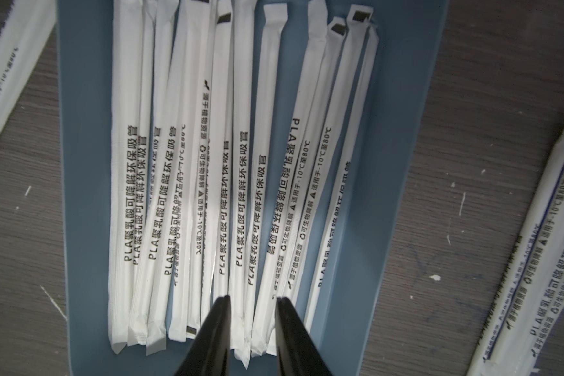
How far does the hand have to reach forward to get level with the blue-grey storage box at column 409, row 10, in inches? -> Measured along the approach axis, the fingertips are short of the blue-grey storage box at column 409, row 10 by 3.2 in.
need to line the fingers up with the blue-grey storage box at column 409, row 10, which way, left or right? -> The lateral correction needed for the blue-grey storage box at column 409, row 10 is to the right.
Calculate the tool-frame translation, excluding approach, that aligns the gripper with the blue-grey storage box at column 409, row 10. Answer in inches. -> Aligning the claw with the blue-grey storage box at column 409, row 10 in gripper coordinates takes 3.1 in to the right and 4.5 in up.
